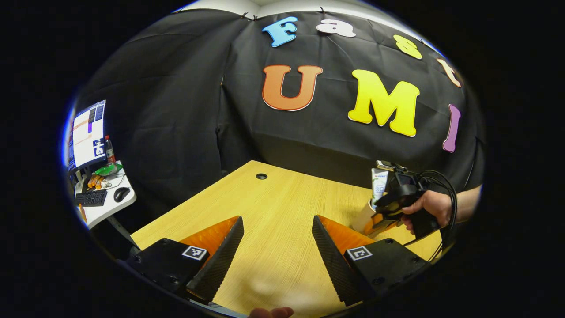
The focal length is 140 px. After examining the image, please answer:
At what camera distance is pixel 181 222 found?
0.973ft

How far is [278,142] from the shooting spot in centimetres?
70.3

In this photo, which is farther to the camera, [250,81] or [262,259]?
[250,81]

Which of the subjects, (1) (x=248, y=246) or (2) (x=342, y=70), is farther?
(2) (x=342, y=70)

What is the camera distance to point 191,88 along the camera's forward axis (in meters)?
0.521

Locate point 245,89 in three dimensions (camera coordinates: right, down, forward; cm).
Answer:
(-19.4, -44.1, 64.3)

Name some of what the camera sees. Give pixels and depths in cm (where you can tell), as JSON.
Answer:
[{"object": "wooden table", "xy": [273, 198], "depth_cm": 50.5}, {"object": "cup", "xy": [363, 216]}, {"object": "monitor", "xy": [86, 134]}, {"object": "toothpaste tube", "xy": [378, 185]}, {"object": "white side desk", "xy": [103, 207]}]

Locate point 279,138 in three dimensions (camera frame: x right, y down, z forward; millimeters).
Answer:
(-12, -133, 693)

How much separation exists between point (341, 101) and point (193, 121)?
743mm

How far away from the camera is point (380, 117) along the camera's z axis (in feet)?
1.641

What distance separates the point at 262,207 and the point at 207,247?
15.09 inches

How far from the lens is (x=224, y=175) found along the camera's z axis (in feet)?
2.938

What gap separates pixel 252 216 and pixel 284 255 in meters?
0.171

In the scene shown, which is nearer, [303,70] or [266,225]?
[266,225]

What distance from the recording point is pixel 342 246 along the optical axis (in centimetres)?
8.5

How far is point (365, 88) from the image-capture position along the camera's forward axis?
47.8 cm

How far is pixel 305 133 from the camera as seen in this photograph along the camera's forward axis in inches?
25.54

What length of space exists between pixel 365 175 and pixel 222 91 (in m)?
0.936
